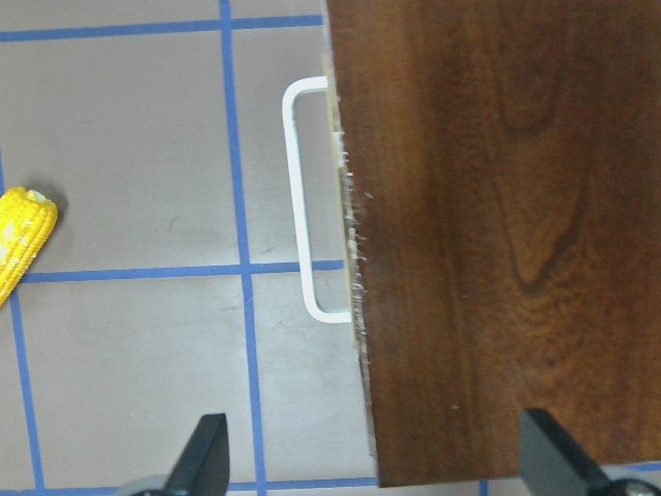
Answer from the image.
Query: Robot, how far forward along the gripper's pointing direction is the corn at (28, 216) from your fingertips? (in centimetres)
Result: 29.3
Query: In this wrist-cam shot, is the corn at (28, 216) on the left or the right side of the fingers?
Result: left
